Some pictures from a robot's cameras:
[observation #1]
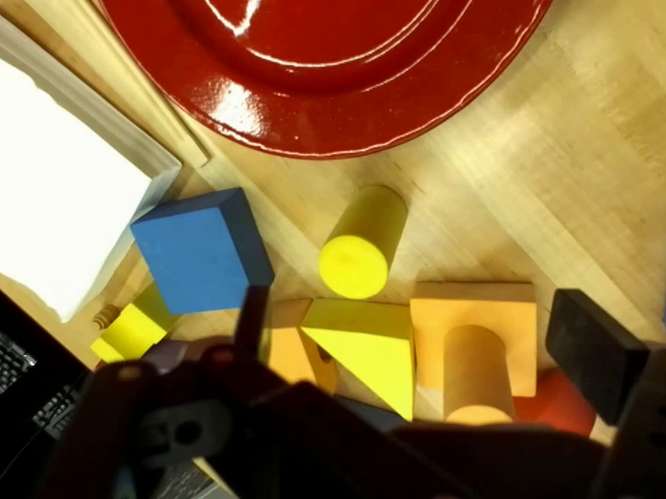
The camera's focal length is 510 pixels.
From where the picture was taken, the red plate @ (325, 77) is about 0.293 metres away.
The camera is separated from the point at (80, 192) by 0.344 metres.
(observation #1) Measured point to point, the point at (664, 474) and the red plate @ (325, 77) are 0.260 metres apart.
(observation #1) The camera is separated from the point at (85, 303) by 0.406 metres.
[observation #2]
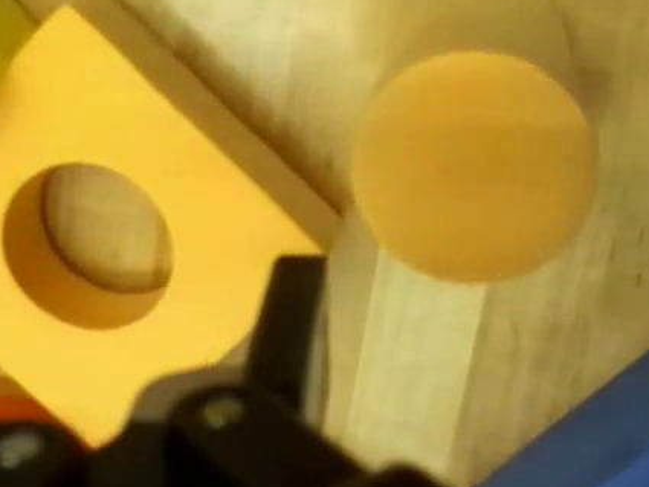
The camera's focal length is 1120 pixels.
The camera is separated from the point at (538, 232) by 0.171 metres.
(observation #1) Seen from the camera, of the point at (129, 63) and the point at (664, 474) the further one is the point at (129, 63).
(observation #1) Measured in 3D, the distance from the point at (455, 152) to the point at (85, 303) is 0.308 metres.
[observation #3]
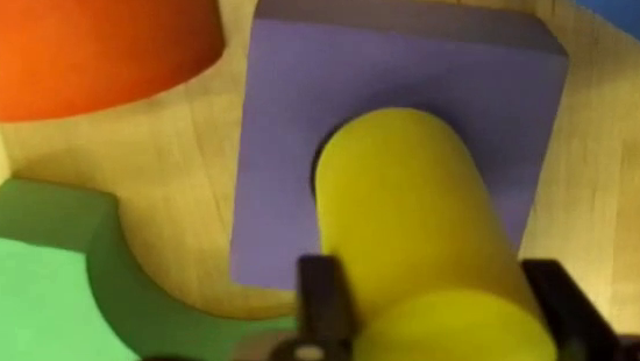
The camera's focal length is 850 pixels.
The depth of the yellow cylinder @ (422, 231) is 0.157 metres.
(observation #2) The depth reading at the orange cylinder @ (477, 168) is 0.168 metres.
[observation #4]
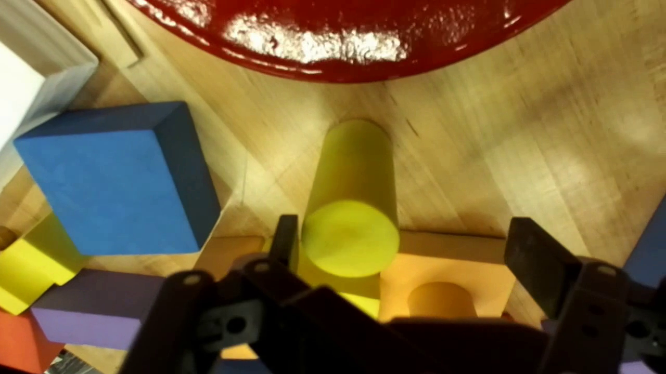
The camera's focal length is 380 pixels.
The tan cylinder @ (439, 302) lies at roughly 0.214 metres from the camera.
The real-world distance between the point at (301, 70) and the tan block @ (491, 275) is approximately 0.153 metres.
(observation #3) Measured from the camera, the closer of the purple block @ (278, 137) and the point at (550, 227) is the purple block @ (278, 137).
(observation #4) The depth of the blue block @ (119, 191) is 0.192 metres.
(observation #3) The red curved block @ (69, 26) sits 0.204 metres from the camera.
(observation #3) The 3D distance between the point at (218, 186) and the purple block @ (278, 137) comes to 0.057 metres.
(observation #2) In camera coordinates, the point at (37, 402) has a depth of 0.291 metres.
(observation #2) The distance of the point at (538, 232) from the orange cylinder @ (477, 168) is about 0.014 metres.
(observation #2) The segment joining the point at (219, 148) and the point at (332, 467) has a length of 0.137 metres.
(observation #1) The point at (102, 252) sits 0.363 metres from the camera.
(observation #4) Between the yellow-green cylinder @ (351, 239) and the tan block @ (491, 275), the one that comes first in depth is the yellow-green cylinder.
